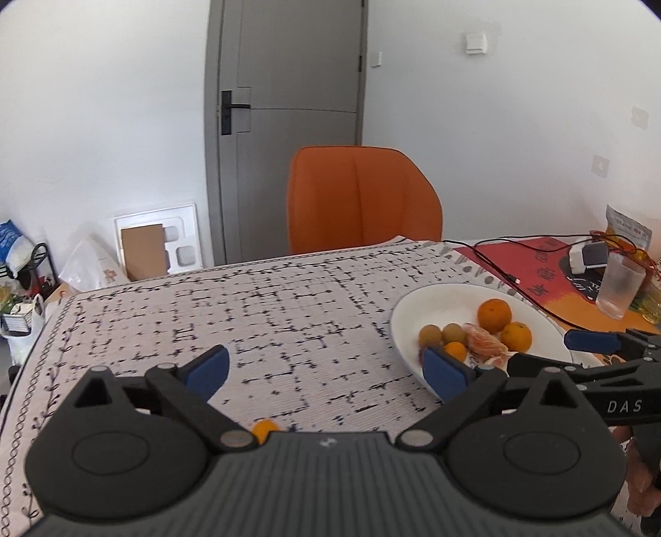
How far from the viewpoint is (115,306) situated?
13.45 inches

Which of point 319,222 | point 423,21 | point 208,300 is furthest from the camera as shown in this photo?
point 423,21

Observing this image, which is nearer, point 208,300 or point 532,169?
point 208,300

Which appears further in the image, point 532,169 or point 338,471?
point 532,169

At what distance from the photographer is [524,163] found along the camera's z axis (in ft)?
2.589

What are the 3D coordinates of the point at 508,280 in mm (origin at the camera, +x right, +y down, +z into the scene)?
(307, 9, 457)

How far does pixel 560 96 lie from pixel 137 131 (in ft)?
5.691

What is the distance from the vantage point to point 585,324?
0.351m

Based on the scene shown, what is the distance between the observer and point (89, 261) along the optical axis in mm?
1158

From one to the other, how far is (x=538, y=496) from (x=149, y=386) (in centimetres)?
10.3

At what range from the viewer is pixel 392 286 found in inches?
16.30

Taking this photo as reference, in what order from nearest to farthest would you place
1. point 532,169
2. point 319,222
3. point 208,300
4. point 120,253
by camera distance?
point 208,300
point 319,222
point 532,169
point 120,253

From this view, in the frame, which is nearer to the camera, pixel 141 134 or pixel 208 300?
pixel 208 300

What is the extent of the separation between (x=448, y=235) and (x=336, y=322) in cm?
100.9

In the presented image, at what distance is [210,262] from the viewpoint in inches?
64.38

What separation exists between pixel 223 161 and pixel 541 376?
5.269 feet

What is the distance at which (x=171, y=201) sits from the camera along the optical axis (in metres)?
1.420

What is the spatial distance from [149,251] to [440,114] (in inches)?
60.29

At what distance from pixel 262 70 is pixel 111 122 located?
0.813 metres

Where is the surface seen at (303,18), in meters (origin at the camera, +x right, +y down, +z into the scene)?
(-0.129, -1.369, 1.206)

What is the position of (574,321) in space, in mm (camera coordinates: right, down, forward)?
(384, 72, 360)

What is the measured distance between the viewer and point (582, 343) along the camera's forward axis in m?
0.191

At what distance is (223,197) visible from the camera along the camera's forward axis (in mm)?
1516
